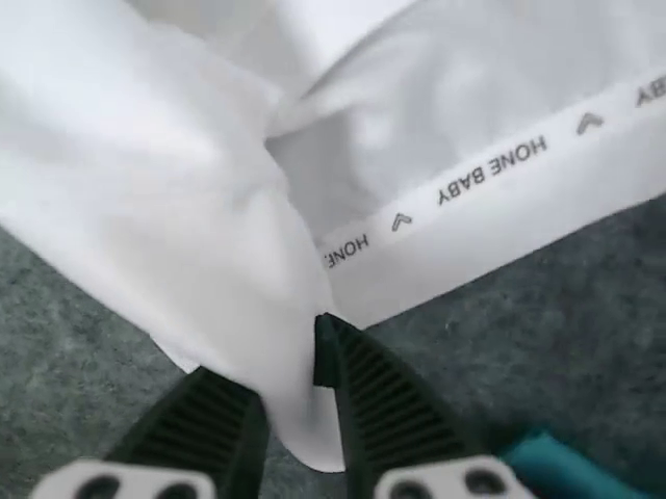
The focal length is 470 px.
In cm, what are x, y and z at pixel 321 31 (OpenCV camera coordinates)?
(-0.5, -5.0, 10.7)

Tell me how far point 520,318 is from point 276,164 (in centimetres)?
8.4

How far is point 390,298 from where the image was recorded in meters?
0.140

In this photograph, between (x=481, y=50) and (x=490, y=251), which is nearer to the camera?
(x=481, y=50)

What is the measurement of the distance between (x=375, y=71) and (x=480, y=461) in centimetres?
8.5

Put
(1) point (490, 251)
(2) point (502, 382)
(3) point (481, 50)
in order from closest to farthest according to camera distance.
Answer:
(3) point (481, 50) < (1) point (490, 251) < (2) point (502, 382)

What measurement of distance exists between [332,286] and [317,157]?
3.8cm

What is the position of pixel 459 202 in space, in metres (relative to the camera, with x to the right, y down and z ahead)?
(0.031, -0.013, 0.124)

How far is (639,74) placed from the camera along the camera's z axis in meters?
0.106

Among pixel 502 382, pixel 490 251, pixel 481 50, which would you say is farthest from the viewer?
pixel 502 382

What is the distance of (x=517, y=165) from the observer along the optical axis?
119 millimetres

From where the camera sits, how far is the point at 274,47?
0.110m

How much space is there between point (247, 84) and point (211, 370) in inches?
2.62

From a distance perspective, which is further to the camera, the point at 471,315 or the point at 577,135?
the point at 471,315

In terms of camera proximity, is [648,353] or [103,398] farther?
[103,398]

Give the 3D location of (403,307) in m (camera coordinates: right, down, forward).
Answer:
(0.018, 0.017, 0.141)

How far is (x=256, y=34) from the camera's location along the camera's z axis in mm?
109

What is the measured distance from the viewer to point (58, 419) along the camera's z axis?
6.93 inches

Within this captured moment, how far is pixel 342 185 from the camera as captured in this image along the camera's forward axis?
12.4cm

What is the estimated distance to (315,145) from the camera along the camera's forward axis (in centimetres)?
12.0

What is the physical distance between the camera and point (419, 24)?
4.14 inches

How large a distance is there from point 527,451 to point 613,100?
0.106 metres
